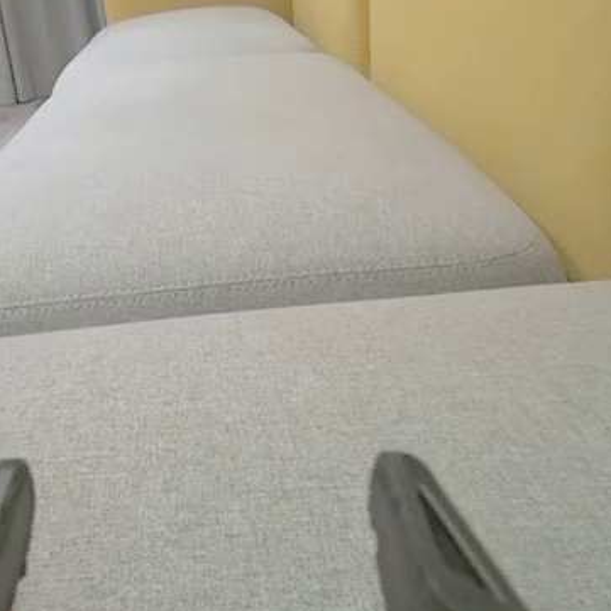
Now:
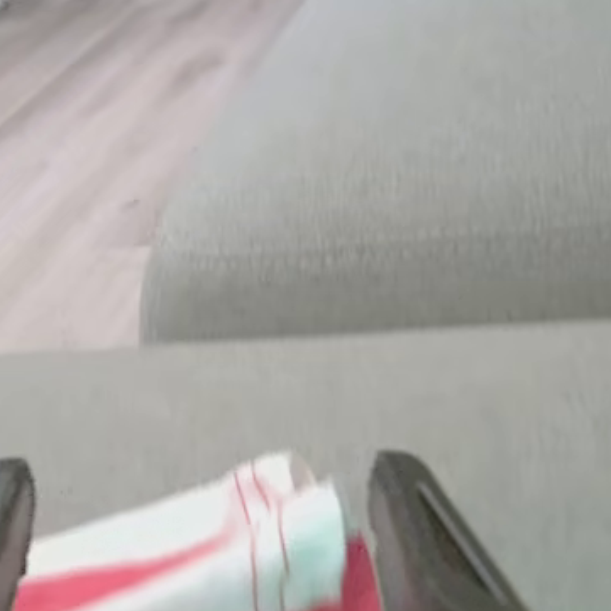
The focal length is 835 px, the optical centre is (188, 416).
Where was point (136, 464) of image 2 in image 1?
out of view
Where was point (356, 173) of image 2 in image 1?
[23, 262]
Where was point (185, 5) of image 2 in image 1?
out of view
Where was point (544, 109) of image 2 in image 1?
[137, 229]
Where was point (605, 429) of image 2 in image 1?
[147, 337]
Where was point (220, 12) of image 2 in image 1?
out of view
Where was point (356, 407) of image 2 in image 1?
[26, 342]
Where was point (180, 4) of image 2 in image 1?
out of view
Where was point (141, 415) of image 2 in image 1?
out of view
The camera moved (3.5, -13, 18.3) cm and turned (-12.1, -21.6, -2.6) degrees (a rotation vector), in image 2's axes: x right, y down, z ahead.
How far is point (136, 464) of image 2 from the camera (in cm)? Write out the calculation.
Match in image 1: out of view, so can't triangulate
Estimated depth ~ 24.7 cm
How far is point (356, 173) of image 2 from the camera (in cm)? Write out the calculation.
Match in image 1: (23, 262)
Lens distortion: small
Without the rotation = (23, 262) rotated by (12.1, 21.6, 2.6) degrees = (354, 67)
Parallax in y = 67 - 173 = -106 px
Pixels from centre = 67 - 416 = -349 px
Depth = (focal length * move down - pixels from centre * move ahead) / parallax = (835 * (-13) - (-349) * 18.3) / (-106) = (-10855 - (-6386.7)) / (-106) = -4468.3 / (-106) = 42.2 cm
